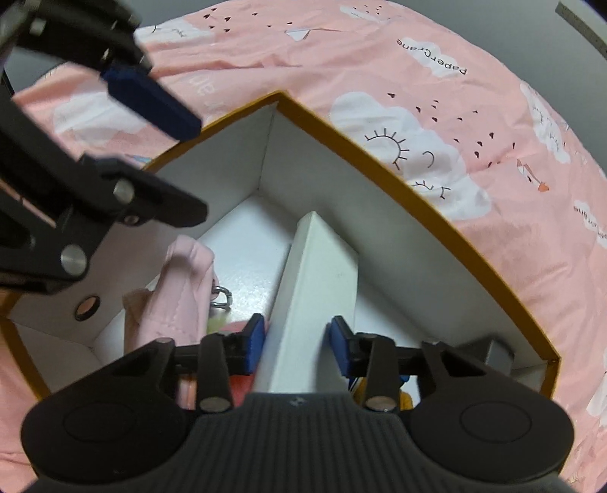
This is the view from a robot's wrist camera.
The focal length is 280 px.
From the pink pouch at (182, 281) to the long white box at (319, 273) it is three inches.
Checking the spot at pixel (263, 259) against the pink pouch at (182, 281), the farther from the camera turns out to be the spot at pixel (263, 259).
Judging by eye, the long white box at (319, 273) is seven inches from the camera.
The spot at pixel (282, 74) sits deeper in the scene than the spot at pixel (133, 371), by nine inches.
